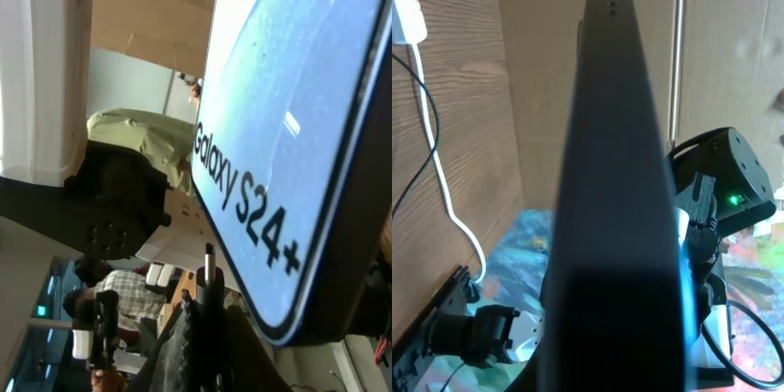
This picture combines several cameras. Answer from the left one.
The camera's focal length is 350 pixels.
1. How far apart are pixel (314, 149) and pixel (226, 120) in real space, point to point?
4 centimetres.
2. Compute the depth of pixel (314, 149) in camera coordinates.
4 centimetres.
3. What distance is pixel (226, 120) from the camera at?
7 centimetres.
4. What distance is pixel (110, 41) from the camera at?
72 centimetres.
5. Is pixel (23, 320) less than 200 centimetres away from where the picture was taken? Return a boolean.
False
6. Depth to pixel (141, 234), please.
29 centimetres.
